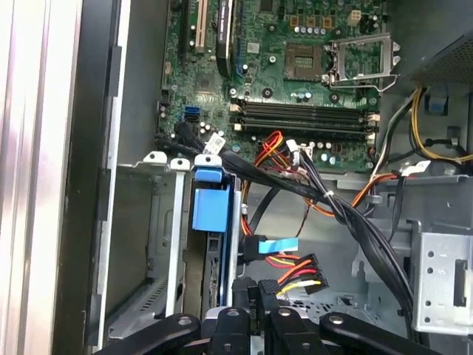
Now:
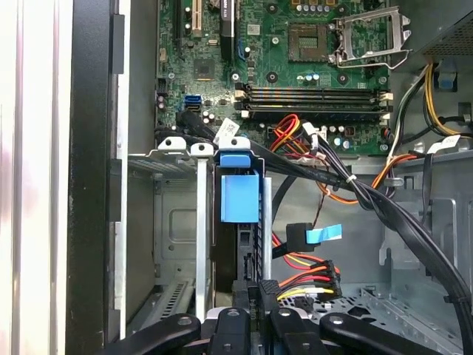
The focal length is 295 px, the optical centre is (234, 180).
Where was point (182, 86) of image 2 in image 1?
[184, 98]
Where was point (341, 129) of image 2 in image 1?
[328, 145]
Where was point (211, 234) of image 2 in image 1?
[184, 239]
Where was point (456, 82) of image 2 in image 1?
[447, 106]
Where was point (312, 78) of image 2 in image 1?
[304, 96]
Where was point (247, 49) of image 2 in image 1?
[244, 66]
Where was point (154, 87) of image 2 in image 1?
[158, 97]
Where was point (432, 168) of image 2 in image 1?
[405, 190]
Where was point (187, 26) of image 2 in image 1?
[191, 43]
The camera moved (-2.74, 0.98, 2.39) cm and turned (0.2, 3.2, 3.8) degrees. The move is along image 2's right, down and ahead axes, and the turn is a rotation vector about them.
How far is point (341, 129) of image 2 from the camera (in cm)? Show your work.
Same point in image 1: (328, 145)
Lens distortion: small
With the camera's turn undone = (328, 145) rotated by (-0.2, -3.2, -3.8) degrees = (308, 141)
Parallax in x = 308 - 341 = -33 px
Pixels from centre = 308 - 234 = 74 px
Depth = (focal length × move right - pixels from centre × move ahead) / parallax = (295 × (-2.74) - 74 × 2.39) / (-33) = (-808.3 - 176.86) / (-33) = -985.16 / (-33) = 29.9 cm
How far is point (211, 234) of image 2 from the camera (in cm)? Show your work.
Same point in image 1: (184, 239)
Lens distortion: small
With the camera's turn undone = (184, 239) rotated by (-0.2, -3.2, -3.8) degrees = (171, 244)
Parallax in x = 171 - 211 = -40 px
Pixels from centre = 171 - 234 = -63 px
Depth = (focal length × move right - pixels from centre × move ahead) / parallax = (295 × (-2.74) - (-63) × 2.39) / (-40) = (-808.3 - (-150.57)) / (-40) = -657.73 / (-40) = 16.4 cm
